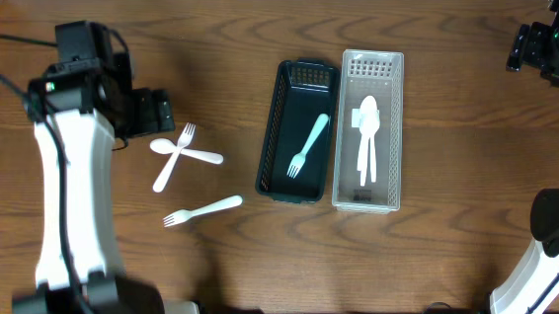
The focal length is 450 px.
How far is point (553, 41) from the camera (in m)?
0.609
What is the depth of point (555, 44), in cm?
60.4
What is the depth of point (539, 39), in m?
0.647
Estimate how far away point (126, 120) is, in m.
0.607
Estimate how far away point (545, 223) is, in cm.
51.9
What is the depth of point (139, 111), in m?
0.657
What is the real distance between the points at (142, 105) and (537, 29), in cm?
58.3
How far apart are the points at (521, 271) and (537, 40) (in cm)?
32.6
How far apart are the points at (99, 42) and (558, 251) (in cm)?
60.7
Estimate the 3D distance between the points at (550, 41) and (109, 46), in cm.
58.6
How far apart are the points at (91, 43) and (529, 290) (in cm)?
63.9
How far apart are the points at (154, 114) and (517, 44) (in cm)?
54.4
